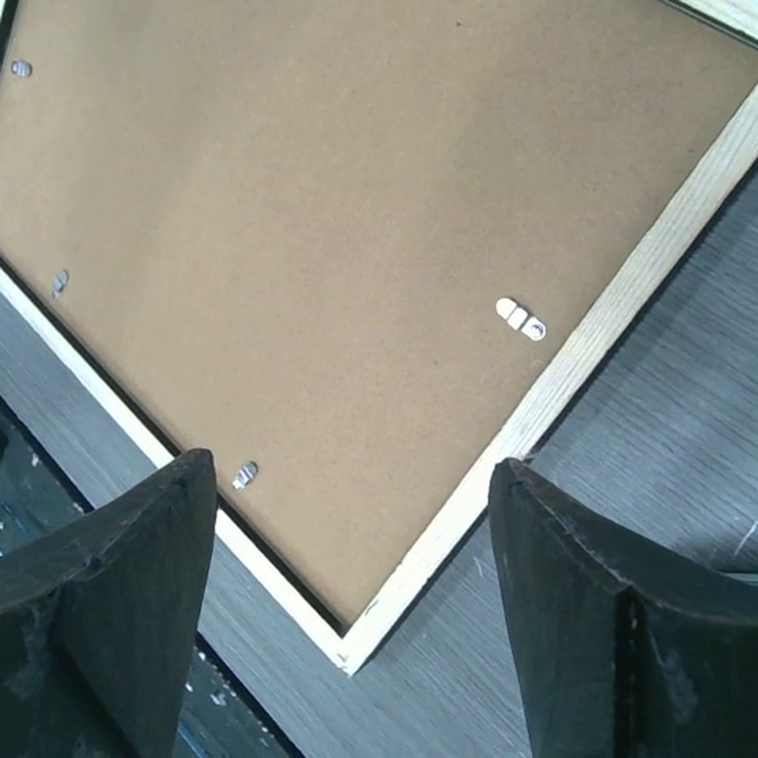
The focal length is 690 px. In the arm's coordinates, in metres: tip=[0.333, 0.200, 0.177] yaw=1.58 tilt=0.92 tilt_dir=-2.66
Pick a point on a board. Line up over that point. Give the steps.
Board: pixel (262, 188)
Where the gripper would land: (543, 404)
Error right in the picture: about -0.146 m
Error up in the picture: about 0.100 m
Picture right, in the arm's axes = (cos(yaw), sin(yaw)) = (cos(1.58), sin(1.58)) = (-0.009, 1.000)
Picture up, in the arm's axes = (-sin(yaw), cos(yaw)) = (-1.000, -0.009)
Move = error right * picture right + error up * picture up = -0.146 * (-0.009, 1.000) + 0.100 * (-1.000, -0.009) = (-0.099, -0.147) m
Goal = tip + move = (0.333, 0.200) + (-0.099, -0.147) = (0.234, 0.053) m
Distance to move = sqrt((-0.099)^2 + (-0.147)^2) = 0.177 m
Lined up already (within 0.02 m)? 0.177 >= 0.02, so no
